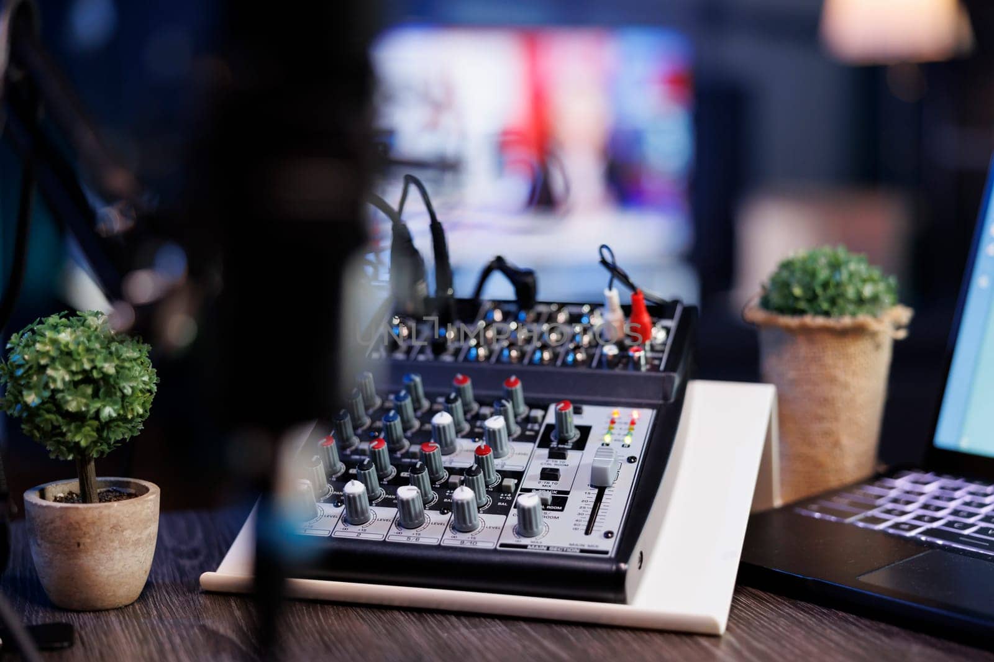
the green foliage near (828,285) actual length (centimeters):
7.8
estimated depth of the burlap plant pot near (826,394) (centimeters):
87.4
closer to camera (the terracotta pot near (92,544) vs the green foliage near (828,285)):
terracotta pot
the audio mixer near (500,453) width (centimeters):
21.6
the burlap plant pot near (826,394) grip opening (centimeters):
10.2
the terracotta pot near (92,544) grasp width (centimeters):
6.3
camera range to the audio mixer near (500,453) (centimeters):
78.0
